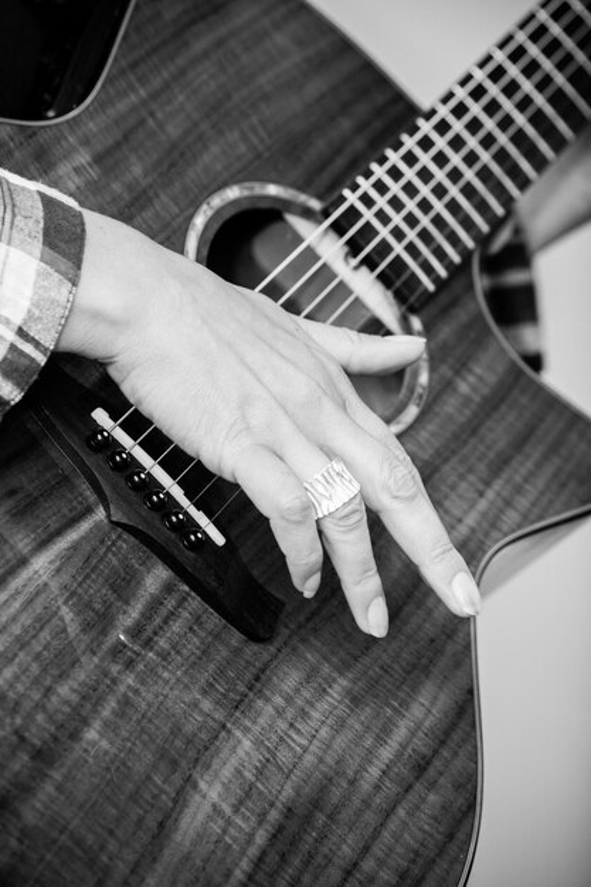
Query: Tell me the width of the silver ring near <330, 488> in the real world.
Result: 0.019 metres
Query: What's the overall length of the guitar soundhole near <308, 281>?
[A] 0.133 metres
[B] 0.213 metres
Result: [A] 0.133 metres
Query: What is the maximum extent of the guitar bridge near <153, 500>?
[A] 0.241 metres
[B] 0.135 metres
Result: [B] 0.135 metres
